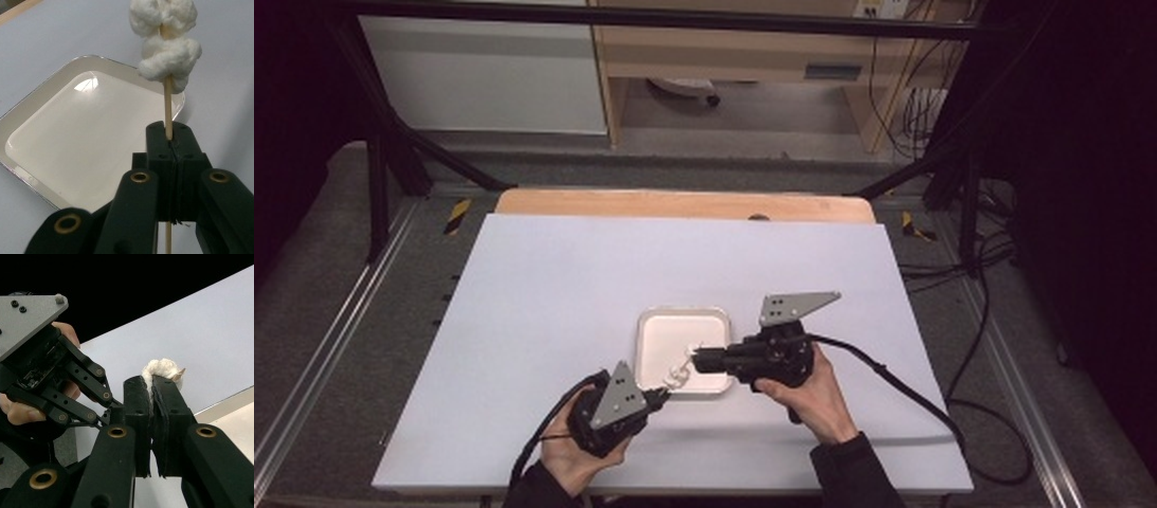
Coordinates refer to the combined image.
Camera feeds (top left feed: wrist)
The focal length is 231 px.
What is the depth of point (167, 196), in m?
0.08
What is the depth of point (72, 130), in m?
0.23
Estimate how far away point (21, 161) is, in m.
0.21
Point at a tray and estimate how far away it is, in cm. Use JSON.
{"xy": [77, 143], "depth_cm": 21.5}
